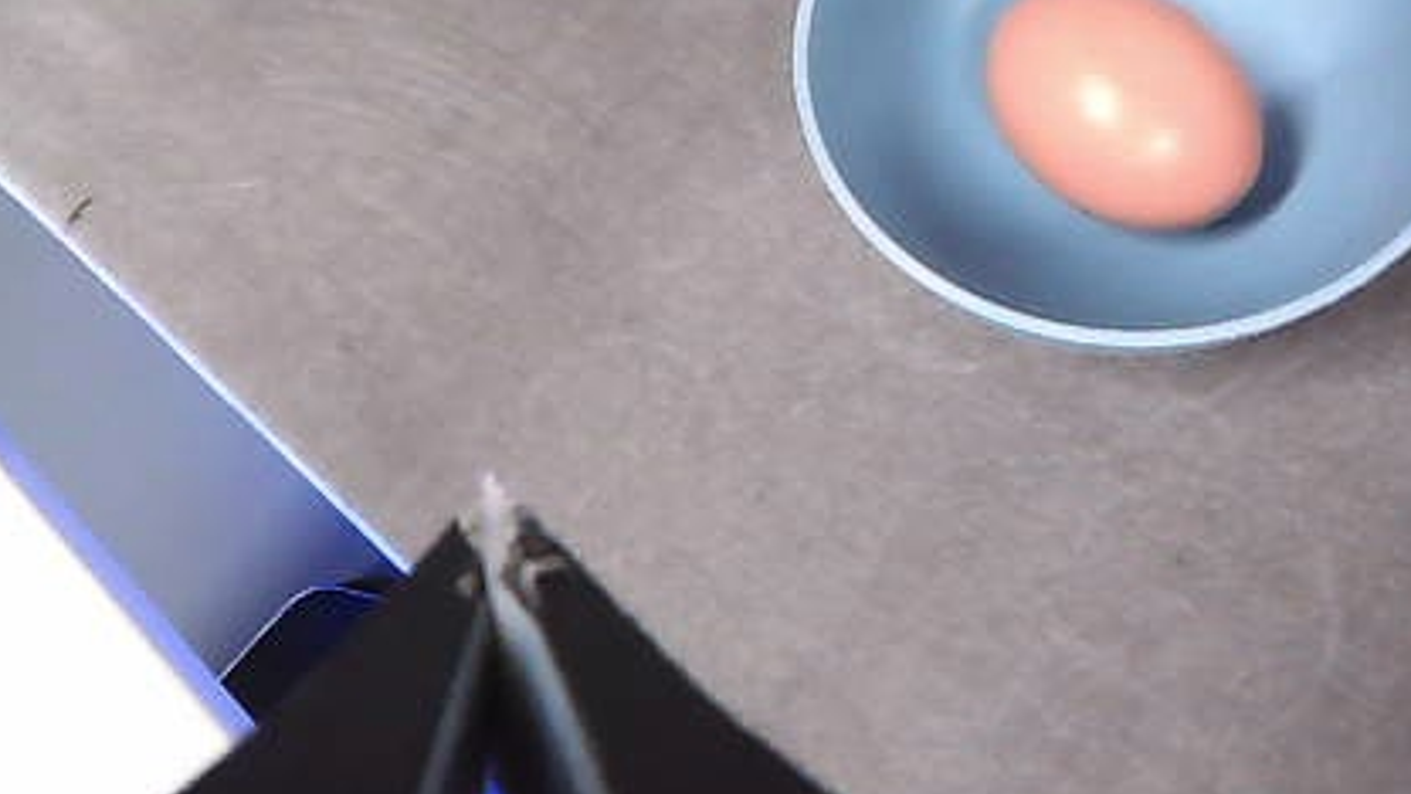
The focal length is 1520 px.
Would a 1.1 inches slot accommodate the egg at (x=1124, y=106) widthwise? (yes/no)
no
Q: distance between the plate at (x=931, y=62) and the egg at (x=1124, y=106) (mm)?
46 millimetres
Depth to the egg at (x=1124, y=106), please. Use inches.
11.7 inches
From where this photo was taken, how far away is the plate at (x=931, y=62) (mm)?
333 millimetres
